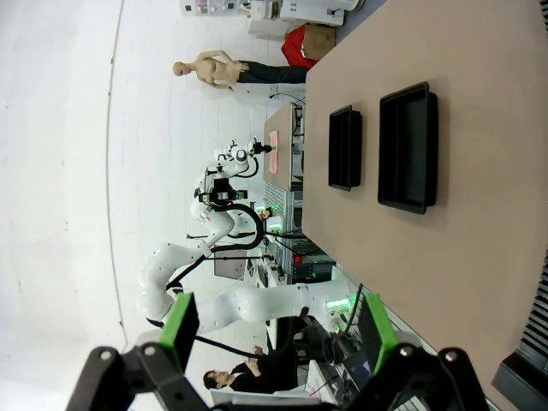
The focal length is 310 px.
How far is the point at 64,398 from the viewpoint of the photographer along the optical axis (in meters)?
2.933

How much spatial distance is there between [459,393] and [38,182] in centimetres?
385.6

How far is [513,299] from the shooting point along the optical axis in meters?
0.258

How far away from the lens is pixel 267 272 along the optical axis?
2472mm

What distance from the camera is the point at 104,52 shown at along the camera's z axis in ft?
9.229

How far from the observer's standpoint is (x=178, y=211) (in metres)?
3.317

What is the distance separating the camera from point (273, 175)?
8.111 ft

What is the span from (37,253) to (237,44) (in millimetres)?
3446

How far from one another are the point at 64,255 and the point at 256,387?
8.324 ft

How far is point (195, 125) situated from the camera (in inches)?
128.91

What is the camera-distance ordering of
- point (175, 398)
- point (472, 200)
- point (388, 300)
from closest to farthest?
point (175, 398) → point (472, 200) → point (388, 300)

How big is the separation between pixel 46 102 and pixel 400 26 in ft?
12.223

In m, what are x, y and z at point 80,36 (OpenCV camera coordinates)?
(-2.305, -2.102, 2.677)

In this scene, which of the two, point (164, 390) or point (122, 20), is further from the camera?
point (122, 20)

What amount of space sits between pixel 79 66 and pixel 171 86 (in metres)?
1.189

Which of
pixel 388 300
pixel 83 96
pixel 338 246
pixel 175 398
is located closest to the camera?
pixel 175 398

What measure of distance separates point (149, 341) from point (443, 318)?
41.8 centimetres

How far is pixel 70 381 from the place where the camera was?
300.6cm

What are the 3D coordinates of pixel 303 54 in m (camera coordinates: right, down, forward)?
(0.302, -1.650, 2.882)

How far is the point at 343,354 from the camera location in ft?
3.302

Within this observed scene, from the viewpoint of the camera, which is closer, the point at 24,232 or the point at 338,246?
the point at 338,246

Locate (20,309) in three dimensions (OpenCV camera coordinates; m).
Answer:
(-3.191, 1.208, 2.772)

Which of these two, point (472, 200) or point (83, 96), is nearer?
point (472, 200)
